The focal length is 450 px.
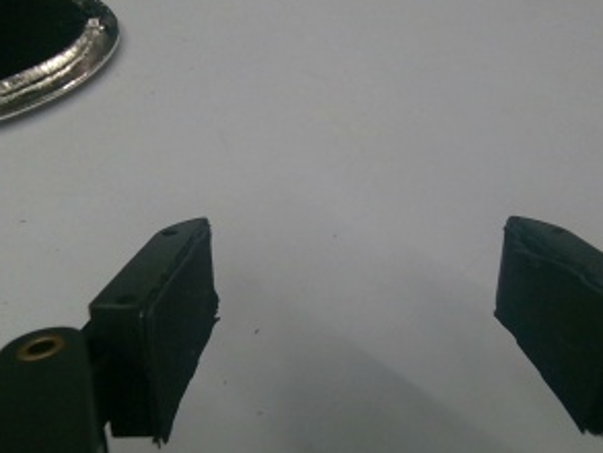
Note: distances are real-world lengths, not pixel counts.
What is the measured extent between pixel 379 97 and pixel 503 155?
0.191 ft

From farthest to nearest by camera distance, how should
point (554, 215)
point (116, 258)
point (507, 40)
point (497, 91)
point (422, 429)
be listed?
point (507, 40), point (497, 91), point (554, 215), point (116, 258), point (422, 429)

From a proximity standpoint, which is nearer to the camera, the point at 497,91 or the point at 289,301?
the point at 289,301

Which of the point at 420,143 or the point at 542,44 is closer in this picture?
the point at 420,143

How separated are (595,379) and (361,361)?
0.066m

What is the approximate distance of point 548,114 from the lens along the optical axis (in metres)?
0.200

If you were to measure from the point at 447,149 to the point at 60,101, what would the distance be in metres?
0.159

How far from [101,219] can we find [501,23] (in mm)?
232

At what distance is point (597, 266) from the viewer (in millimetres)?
71

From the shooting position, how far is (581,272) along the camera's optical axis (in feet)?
0.233

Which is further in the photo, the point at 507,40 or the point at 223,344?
the point at 507,40

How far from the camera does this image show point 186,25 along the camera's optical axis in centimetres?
22.3

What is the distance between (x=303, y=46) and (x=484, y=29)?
4.11 inches

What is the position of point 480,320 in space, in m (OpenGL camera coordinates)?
(0.055, -0.029, -0.135)

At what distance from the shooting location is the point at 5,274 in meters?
0.135

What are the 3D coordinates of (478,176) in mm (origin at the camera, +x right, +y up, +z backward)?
(69, 20, -172)

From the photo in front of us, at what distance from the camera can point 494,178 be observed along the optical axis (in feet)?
0.565

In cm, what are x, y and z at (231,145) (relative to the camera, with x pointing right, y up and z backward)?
(-2.7, 3.1, -17.3)

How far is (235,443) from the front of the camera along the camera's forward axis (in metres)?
0.111

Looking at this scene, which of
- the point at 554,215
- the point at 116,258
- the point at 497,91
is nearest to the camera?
the point at 116,258

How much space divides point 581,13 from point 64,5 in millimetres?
289

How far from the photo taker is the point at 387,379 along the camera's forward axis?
4.83 inches

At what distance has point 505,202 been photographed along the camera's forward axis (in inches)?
6.48
